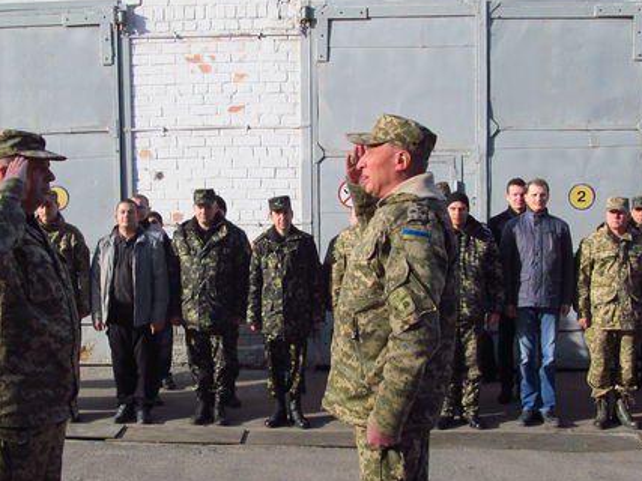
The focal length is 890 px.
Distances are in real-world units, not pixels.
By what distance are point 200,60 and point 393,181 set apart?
625 cm

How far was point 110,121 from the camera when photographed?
926cm

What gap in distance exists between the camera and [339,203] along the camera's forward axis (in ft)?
30.2

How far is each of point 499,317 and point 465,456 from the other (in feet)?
6.17

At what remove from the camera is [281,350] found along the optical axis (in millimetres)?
7163

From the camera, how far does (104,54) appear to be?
30.2 feet

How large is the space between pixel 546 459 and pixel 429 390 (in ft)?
11.2

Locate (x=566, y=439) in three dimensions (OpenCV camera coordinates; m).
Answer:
(1.85, 1.51, 6.87)

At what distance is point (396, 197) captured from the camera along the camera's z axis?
3328 millimetres

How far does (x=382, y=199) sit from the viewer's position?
344cm

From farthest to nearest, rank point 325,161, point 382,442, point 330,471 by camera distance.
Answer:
1. point 325,161
2. point 330,471
3. point 382,442

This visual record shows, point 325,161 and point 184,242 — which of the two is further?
point 325,161

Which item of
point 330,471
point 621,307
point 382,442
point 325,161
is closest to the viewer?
point 382,442

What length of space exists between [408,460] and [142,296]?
431 centimetres

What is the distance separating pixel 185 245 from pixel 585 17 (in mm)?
4837

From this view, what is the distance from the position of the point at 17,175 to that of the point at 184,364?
6234 mm

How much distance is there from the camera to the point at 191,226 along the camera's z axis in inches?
296

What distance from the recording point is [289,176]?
929 cm

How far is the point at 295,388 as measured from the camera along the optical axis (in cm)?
720

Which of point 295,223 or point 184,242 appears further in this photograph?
point 295,223

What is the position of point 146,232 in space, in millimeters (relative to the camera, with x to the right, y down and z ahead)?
(-1459, -69, 7346)

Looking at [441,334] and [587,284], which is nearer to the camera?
[441,334]

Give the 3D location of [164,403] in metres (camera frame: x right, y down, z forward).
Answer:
(-1.40, 1.46, 7.86)
